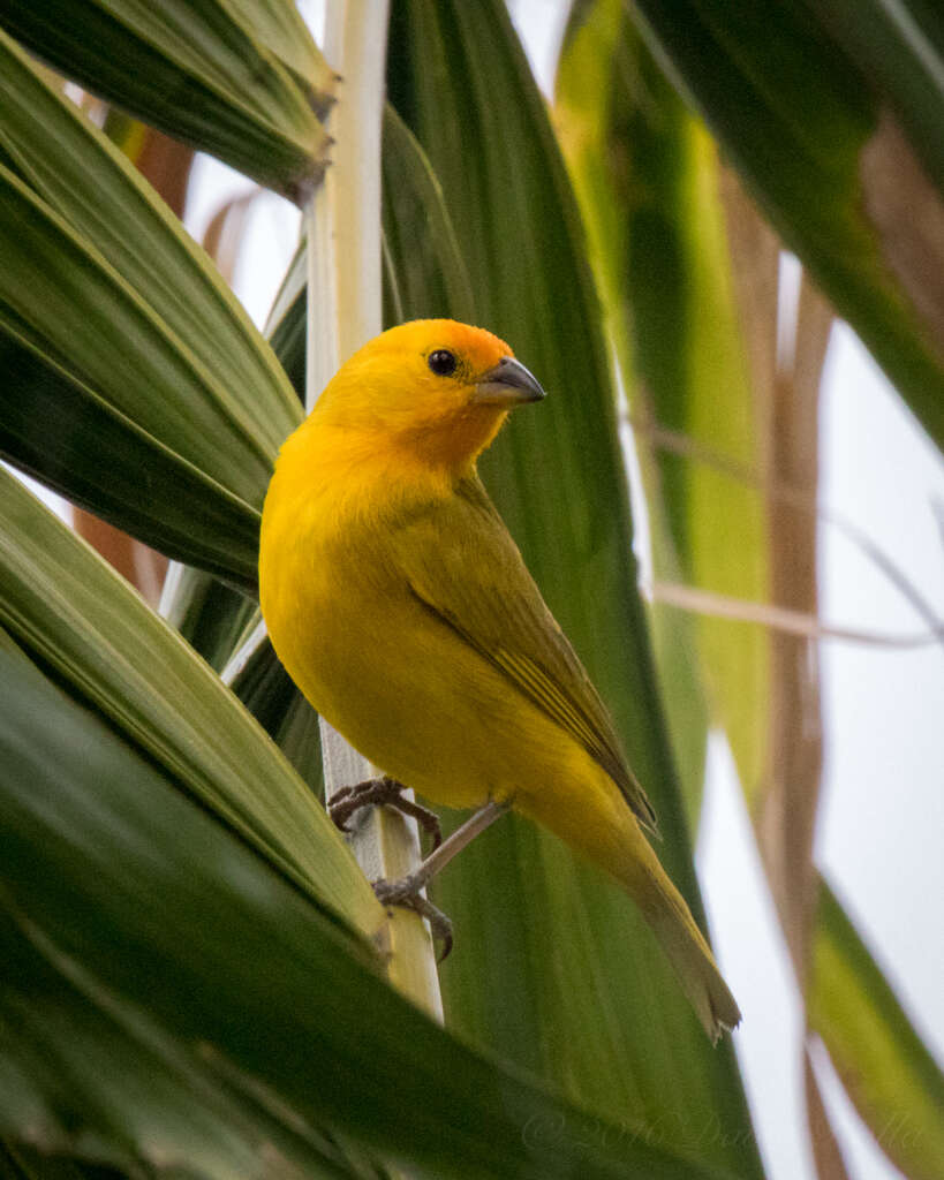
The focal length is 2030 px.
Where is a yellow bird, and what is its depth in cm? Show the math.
Location: (448, 621)
Edge pixels: (331, 385), (714, 1034)
Apparent size = sqrt((714 - 331)^2 + (1034 - 385)^2) = 754 px
Physical size: about 12.3 cm
Depth = focal length * physical size / apparent size = 2030 * 12.3 / 754 = 33.1 cm
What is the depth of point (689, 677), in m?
0.41
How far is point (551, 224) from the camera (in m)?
0.33
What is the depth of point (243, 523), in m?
0.27
